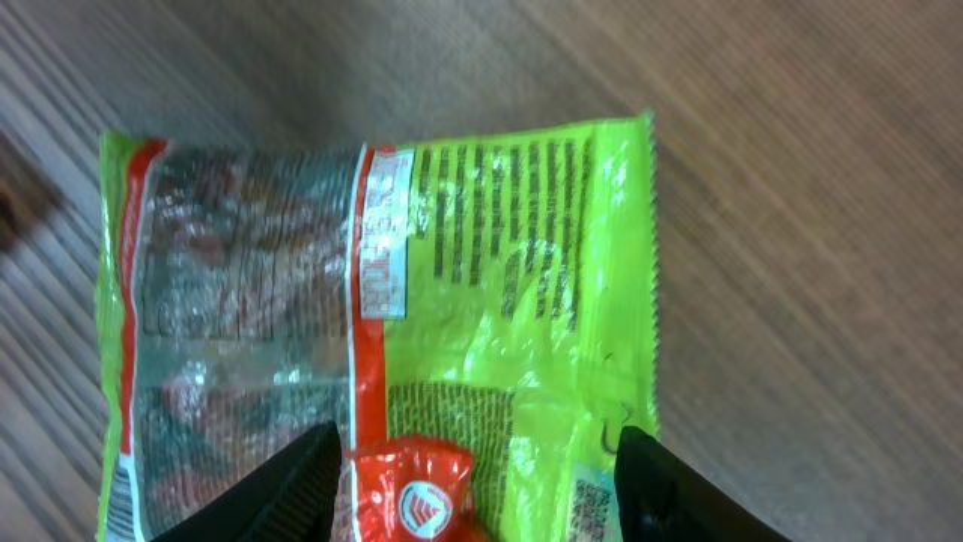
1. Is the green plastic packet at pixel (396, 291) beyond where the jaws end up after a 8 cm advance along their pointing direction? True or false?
false
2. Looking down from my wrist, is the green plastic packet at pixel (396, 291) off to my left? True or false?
true
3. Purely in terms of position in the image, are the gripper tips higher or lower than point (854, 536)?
higher
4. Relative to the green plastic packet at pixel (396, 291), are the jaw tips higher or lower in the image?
lower
